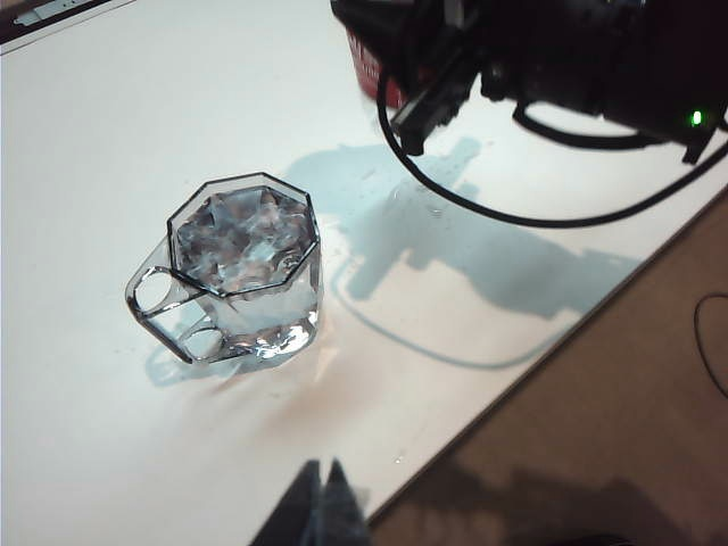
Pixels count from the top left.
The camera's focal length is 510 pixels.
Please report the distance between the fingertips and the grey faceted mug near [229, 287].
19.5 cm
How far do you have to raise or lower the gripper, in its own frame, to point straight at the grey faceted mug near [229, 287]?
down by 6.0 cm
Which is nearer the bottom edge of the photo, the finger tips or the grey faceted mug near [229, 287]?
the finger tips
